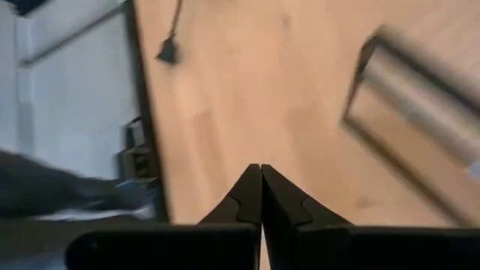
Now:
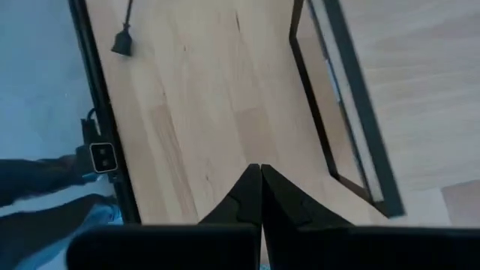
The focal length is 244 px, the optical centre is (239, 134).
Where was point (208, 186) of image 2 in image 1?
hidden
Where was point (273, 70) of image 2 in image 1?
[329, 66]
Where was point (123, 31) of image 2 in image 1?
[168, 38]
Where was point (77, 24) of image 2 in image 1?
[130, 39]
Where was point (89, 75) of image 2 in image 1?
[136, 84]
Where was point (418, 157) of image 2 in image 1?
out of view
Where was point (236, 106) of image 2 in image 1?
[286, 107]
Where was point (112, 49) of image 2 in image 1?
[156, 57]
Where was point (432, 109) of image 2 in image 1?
out of view
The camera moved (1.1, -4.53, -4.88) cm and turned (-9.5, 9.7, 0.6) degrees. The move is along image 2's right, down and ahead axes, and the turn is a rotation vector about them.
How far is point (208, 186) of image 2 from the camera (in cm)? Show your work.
Same point in image 1: hidden, so can't triangulate
Estimated depth ≈ 36.3 cm
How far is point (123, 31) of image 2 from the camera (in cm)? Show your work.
Same point in image 1: (168, 38)
Lens distortion: small
Corrected for the turn = (168, 38) rotated by (9.5, -9.7, -0.6) degrees = (110, -21)
Parallax in y = -21 - 31 = -52 px
Pixels from centre = -21 - 134 = -155 px
Depth = (focal length · move down - pixels from centre · move ahead) / parallax = (244 · (-4.53) - (-155) · (-4.88)) / (-52) = (-1105.32 - 756.4) / (-52) = -1861.72 / (-52) = 35.8 cm
